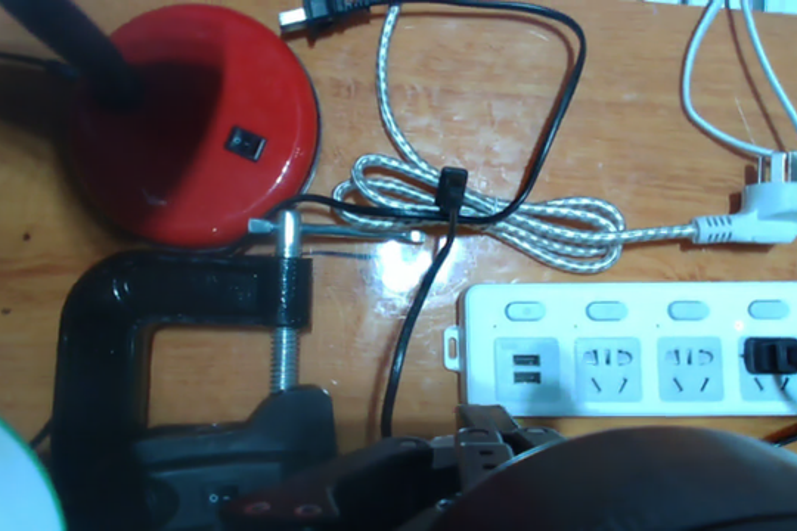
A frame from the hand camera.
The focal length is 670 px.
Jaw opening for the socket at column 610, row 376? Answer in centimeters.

3.3 cm

